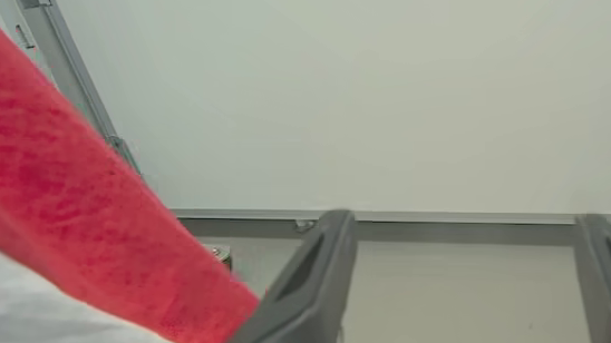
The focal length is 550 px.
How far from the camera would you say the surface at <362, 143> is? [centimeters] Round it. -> Somewhere near 88cm.
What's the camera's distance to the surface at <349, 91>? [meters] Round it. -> 0.84m.
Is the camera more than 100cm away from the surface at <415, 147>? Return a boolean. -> false
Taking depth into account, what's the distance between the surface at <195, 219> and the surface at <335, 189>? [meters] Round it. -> The distance is about 0.34m.
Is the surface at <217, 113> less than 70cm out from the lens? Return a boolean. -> false
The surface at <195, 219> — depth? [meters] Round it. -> It's about 1.16m away.
